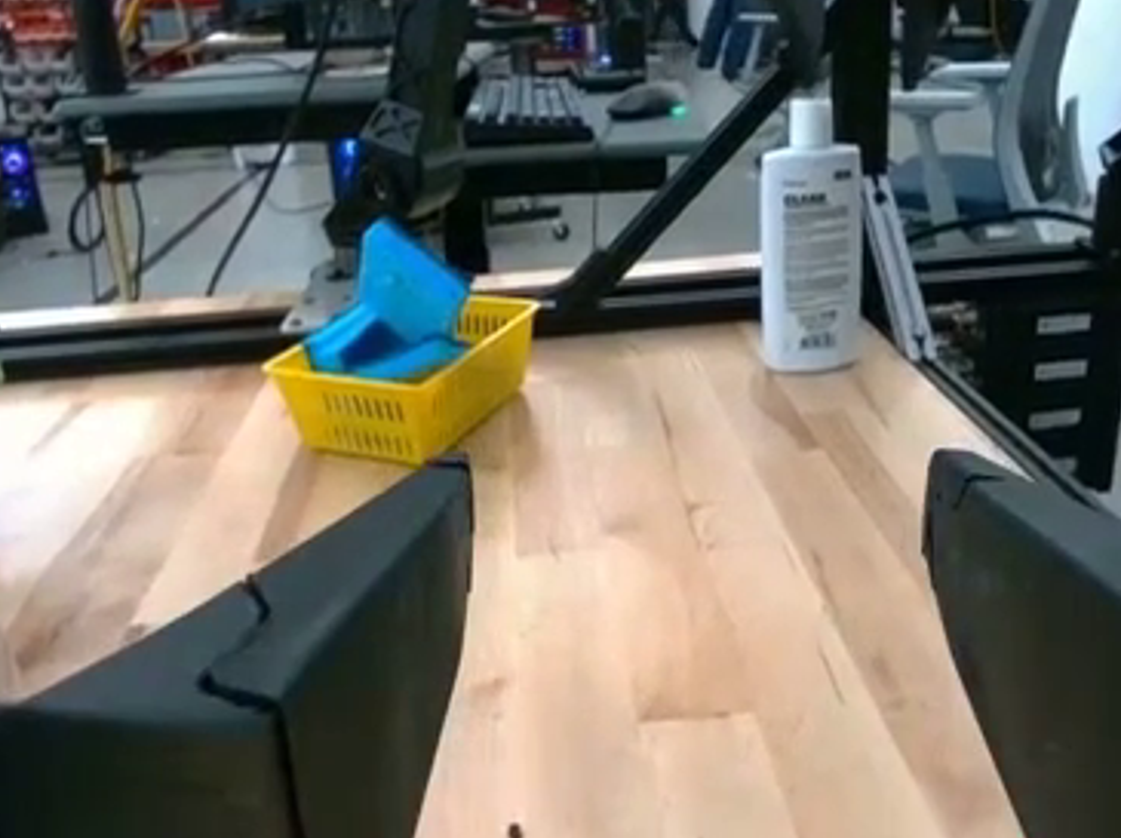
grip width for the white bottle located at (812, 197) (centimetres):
6.7
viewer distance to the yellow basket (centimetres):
56.9
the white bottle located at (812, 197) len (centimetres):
18.3
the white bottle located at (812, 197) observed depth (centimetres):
65.8
